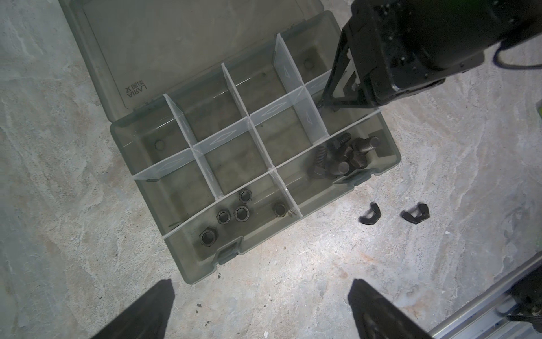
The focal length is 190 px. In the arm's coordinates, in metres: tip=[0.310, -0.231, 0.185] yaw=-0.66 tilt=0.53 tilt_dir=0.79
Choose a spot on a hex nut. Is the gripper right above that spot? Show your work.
Hex nut: pixel (241, 213)
Where the gripper would land: (255, 222)
Error right in the picture: about -0.019 m
Error up in the picture: about 0.013 m
Picture right, in the arm's axes = (cos(yaw), sin(yaw)) = (cos(-0.66), sin(-0.66)) = (0.790, -0.613)
Picture up, in the arm's axes = (-sin(yaw), cos(yaw)) = (0.613, 0.790)
Move = error right * picture right + error up * picture up = -0.019 * (0.790, -0.613) + 0.013 * (0.613, 0.790) = (-0.007, 0.022) m
Target = tip + move = (0.310, -0.231) + (-0.007, 0.022) = (0.303, -0.209) m
Distance to move = sqrt((-0.007)^2 + 0.022^2) = 0.023 m
Lined up (within 0.02 m)? 0.023 >= 0.02, so no
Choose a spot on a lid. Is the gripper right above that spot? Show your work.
Lid: pixel (147, 44)
Where the gripper would land: (255, 222)
Error right in the picture: about -0.149 m
Error up in the picture: about 0.235 m
Picture right, in the arm's axes = (cos(yaw), sin(yaw)) = (cos(-0.66), sin(-0.66)) = (0.790, -0.613)
Picture up, in the arm's axes = (-sin(yaw), cos(yaw)) = (0.613, 0.790)
Move = error right * picture right + error up * picture up = -0.149 * (0.790, -0.613) + 0.235 * (0.613, 0.790) = (0.026, 0.277) m
Target = tip + move = (0.310, -0.231) + (0.026, 0.277) = (0.336, 0.046) m
Distance to move = sqrt(0.026^2 + 0.277^2) = 0.278 m
Lined up (within 0.02 m)? 0.278 >= 0.02, so no
